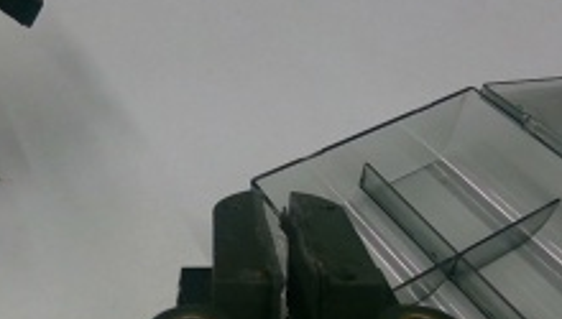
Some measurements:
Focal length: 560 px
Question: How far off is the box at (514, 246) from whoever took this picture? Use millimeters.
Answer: 255 mm.

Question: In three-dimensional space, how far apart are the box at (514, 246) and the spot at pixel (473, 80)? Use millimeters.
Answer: 129 mm.

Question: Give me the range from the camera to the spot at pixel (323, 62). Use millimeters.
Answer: 358 mm.

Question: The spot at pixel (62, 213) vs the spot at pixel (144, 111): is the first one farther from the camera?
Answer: No.

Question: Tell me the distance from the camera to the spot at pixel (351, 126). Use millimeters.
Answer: 316 mm.

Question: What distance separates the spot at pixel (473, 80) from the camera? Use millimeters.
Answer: 350 mm.

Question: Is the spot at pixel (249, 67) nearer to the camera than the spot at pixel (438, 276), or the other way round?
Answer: The spot at pixel (438, 276).

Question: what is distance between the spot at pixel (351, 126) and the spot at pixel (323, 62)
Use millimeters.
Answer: 61 mm.

